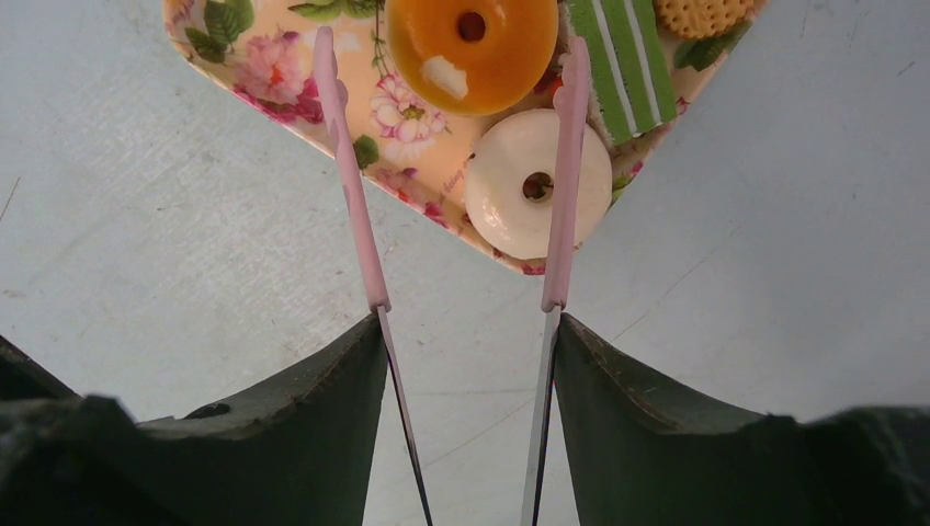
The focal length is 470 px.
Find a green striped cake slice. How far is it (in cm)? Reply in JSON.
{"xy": [614, 22], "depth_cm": 19.4}
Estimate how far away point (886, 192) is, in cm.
27.2
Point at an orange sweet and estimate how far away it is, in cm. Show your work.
Position in the image: (473, 46)
Edge pixels: (393, 58), (551, 58)
Apparent size = 551 − 393 = 158 px
Real size ≈ 6.4 cm
Depth = focal length × real size / apparent size = 470 × 6.4 / 158 = 19.0 cm
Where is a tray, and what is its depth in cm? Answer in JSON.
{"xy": [244, 38], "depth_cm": 20.7}
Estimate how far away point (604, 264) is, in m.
0.27
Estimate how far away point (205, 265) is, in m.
0.24
